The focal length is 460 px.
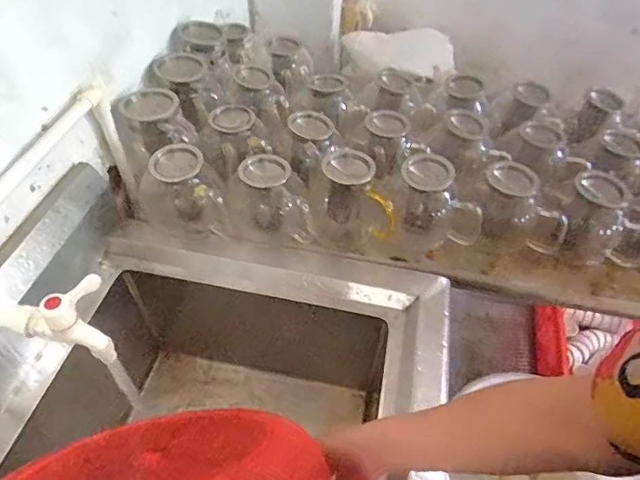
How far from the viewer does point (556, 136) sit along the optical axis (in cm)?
86.9

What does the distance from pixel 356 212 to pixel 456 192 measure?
0.167m

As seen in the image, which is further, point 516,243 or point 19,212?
point 516,243

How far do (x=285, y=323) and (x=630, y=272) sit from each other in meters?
0.590

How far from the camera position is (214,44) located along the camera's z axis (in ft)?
3.220

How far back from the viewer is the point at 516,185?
74.4 centimetres

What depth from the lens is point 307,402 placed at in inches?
36.32

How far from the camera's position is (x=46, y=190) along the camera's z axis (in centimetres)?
67.8

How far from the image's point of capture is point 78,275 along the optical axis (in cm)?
76.9

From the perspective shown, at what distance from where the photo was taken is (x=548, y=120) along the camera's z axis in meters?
0.894

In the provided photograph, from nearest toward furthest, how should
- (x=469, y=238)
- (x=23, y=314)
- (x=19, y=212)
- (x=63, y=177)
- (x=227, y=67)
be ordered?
(x=23, y=314) → (x=19, y=212) → (x=63, y=177) → (x=469, y=238) → (x=227, y=67)

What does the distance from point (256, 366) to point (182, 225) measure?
1.080ft

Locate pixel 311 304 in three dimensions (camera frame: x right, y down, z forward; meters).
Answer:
(-0.013, 0.104, 0.736)

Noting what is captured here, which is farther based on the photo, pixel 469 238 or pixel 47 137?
pixel 469 238

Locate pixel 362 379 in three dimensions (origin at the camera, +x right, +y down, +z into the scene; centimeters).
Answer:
(8.0, 26.0, 86.0)

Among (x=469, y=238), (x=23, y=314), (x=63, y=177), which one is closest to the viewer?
(x=23, y=314)

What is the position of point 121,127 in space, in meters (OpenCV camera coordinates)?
(-0.332, -0.188, 0.769)

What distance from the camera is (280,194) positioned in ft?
2.468

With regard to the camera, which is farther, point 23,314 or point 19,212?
point 19,212

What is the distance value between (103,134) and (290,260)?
0.383 metres

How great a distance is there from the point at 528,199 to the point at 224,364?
2.115 ft

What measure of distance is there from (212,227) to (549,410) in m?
0.559

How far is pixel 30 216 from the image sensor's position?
0.654 meters
